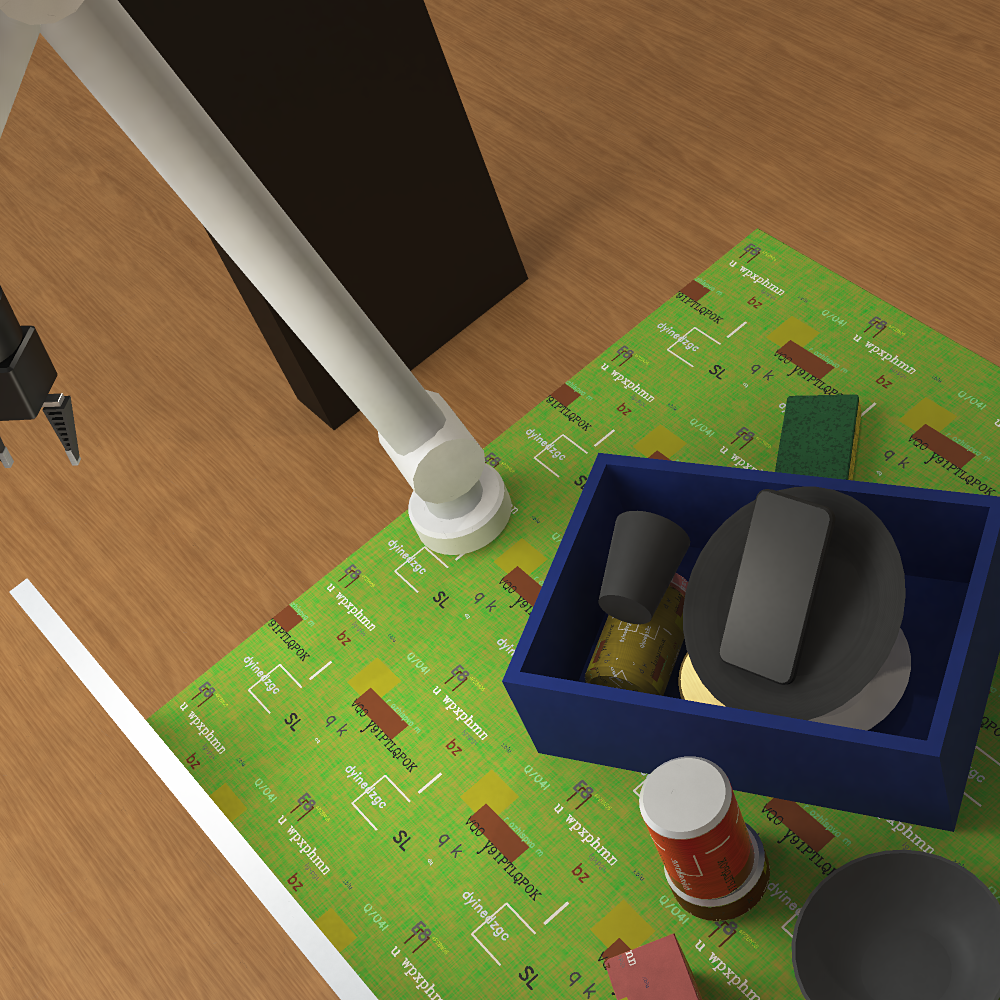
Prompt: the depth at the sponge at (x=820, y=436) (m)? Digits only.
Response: 1.78

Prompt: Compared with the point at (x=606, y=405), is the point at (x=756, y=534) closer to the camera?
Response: Yes.

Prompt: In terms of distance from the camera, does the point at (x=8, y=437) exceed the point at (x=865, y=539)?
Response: Yes.

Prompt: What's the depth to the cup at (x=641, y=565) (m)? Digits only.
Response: 1.61

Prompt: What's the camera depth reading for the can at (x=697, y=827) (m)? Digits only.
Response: 1.41

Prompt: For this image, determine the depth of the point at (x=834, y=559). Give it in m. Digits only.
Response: 1.56

